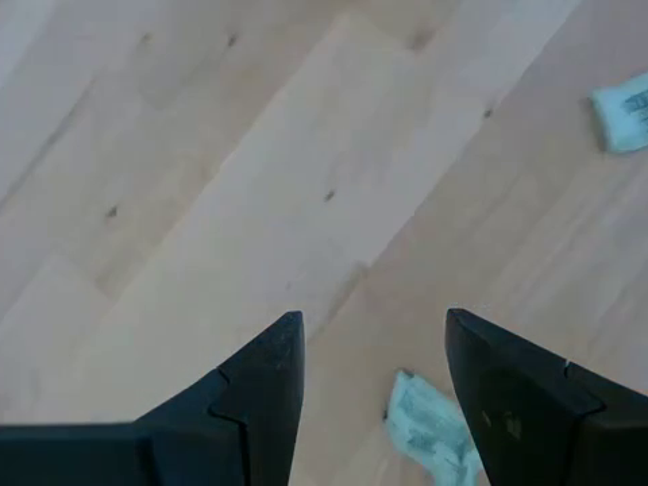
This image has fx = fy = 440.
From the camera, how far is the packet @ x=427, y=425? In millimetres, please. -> Estimated at 200 mm.
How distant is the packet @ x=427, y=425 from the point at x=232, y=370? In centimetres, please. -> 15.5 cm or so.
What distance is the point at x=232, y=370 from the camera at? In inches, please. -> The depth is 2.9 in.
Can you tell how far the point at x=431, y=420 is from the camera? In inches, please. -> About 7.9 in.
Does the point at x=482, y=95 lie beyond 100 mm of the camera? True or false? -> True
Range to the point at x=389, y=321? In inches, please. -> Estimated at 8.3 in.
